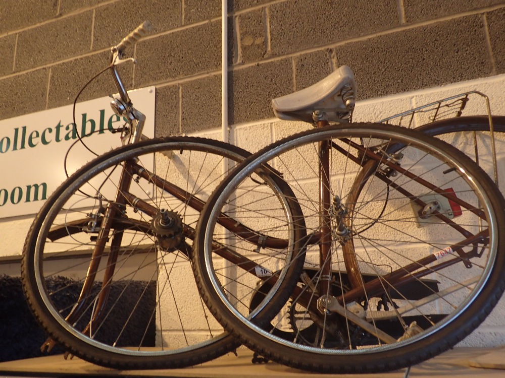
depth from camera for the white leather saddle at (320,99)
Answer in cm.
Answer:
It's roughly 143.0 centimeters from the lens.
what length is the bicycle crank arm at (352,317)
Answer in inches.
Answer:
Looks like 7.1 inches.
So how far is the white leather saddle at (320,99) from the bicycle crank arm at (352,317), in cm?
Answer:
roughly 49.5 centimeters
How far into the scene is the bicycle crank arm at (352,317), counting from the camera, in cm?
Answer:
The depth is 128.2 centimeters.
